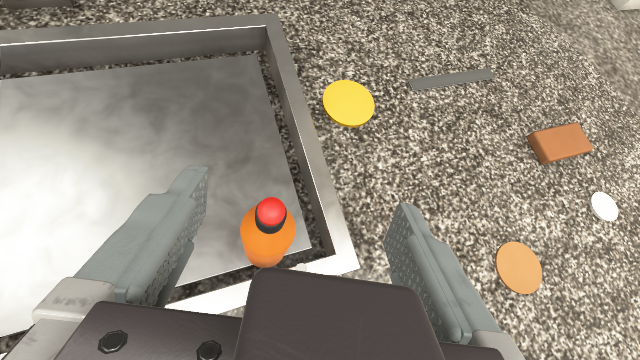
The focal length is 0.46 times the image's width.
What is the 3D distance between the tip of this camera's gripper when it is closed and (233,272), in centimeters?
34.4

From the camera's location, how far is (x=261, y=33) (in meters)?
0.57

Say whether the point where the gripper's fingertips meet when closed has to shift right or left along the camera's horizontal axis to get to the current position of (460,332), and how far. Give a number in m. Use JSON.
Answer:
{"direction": "right", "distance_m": 0.051}

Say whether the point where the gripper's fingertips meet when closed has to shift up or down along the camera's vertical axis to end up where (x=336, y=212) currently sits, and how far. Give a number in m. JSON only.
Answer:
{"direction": "down", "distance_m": 0.034}

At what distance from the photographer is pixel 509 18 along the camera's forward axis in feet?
2.61

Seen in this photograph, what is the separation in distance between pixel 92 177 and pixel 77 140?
67 mm

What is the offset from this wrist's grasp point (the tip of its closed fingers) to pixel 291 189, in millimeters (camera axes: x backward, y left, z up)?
(-345, 38, -1)

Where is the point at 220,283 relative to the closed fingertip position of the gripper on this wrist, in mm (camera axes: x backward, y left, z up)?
(-289, 136, -137)

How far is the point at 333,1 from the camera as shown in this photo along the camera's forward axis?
0.69 meters

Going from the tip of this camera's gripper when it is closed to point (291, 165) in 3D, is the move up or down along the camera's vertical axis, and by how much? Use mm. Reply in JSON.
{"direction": "up", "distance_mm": 40}

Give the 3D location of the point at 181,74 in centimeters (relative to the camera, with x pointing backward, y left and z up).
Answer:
(-53.9, 24.4, 18.6)

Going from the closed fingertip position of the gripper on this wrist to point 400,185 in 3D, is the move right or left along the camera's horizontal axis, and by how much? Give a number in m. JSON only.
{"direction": "right", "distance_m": 0.156}

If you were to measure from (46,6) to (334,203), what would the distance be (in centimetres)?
62.5

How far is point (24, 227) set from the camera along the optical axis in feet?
1.35

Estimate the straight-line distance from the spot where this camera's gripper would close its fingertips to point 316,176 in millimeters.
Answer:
313

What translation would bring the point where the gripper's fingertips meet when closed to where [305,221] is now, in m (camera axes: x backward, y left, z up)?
(-0.346, 0.015, -0.054)

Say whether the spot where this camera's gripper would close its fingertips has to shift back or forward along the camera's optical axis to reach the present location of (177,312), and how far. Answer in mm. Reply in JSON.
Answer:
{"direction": "back", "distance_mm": 91}

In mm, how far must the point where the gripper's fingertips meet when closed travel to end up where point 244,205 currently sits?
340

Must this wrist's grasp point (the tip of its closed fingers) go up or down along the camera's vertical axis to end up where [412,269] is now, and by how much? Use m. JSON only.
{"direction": "down", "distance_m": 0.024}

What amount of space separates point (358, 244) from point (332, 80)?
32.8 centimetres
